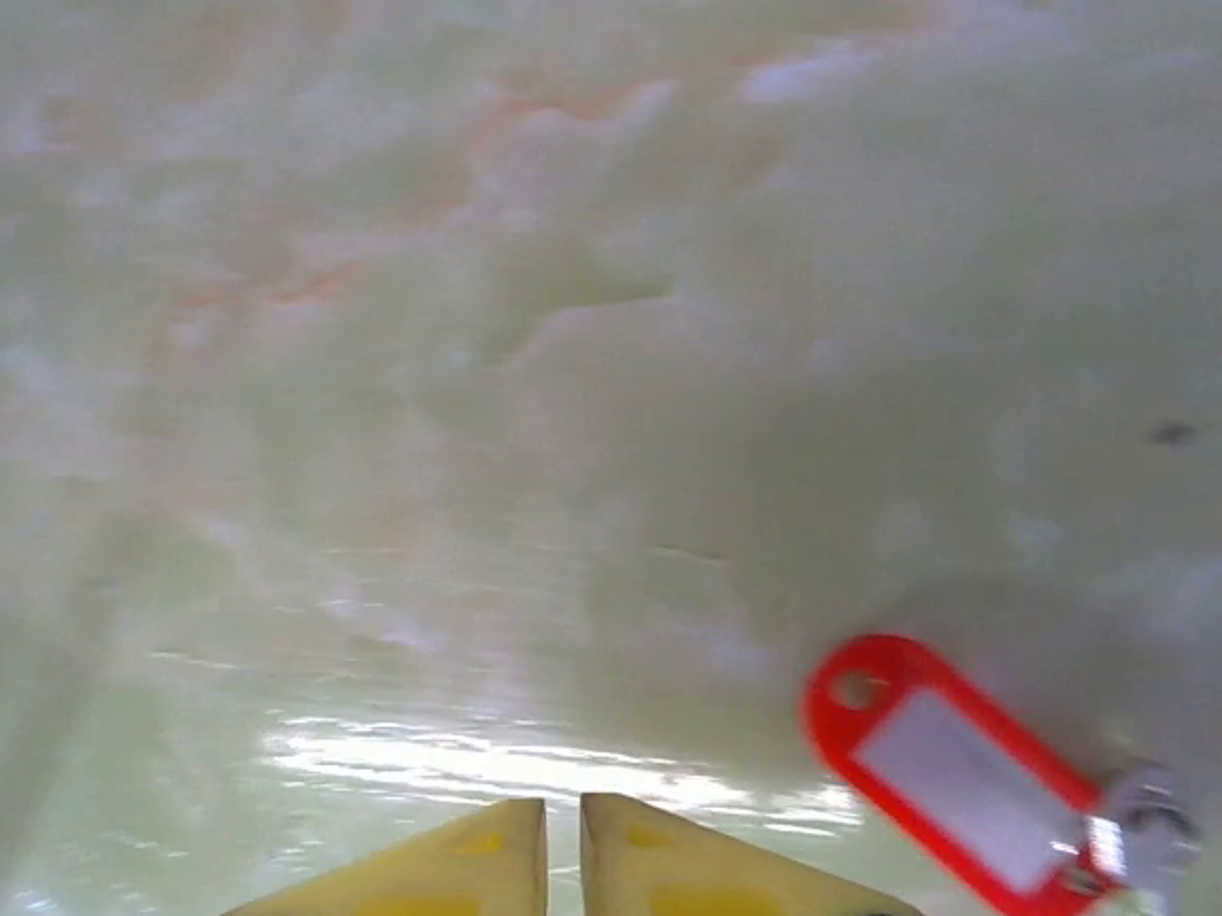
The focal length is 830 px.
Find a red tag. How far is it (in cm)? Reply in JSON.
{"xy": [897, 721], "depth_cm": 11.7}
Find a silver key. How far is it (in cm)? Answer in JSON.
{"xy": [1144, 838], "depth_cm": 11.3}
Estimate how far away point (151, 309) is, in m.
0.14
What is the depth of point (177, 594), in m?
0.14
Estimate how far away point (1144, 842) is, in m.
0.11
